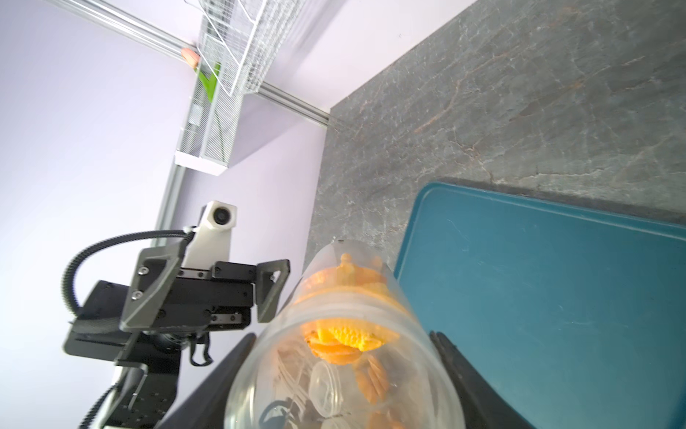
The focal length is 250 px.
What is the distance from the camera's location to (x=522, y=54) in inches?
13.11

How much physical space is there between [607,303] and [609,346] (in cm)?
3.4

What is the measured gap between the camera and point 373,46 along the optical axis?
540 mm

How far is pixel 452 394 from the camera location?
69mm

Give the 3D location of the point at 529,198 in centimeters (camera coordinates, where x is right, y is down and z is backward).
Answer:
(22.1, -1.8, -29.2)

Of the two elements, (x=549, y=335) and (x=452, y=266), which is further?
(x=452, y=266)

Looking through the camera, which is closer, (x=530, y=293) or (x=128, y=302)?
(x=128, y=302)

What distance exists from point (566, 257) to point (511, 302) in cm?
7.2

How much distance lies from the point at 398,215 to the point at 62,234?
706mm

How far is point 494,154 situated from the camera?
340mm

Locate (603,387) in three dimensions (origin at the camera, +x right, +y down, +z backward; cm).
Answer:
(22.8, 14.1, -21.9)

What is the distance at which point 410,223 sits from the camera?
1.418 feet

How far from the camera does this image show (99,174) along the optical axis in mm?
556

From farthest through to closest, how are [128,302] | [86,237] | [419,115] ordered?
1. [86,237]
2. [419,115]
3. [128,302]

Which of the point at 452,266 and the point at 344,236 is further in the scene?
the point at 344,236

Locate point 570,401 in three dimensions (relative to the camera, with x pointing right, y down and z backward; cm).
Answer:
(21.2, 16.3, -23.4)

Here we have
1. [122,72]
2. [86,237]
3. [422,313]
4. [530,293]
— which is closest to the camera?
[530,293]

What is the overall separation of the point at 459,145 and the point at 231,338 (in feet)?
2.431

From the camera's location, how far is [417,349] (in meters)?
0.073

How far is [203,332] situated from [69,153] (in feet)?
1.949

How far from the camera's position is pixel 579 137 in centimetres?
26.6

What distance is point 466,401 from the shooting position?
63mm

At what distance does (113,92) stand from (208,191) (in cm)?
29.2
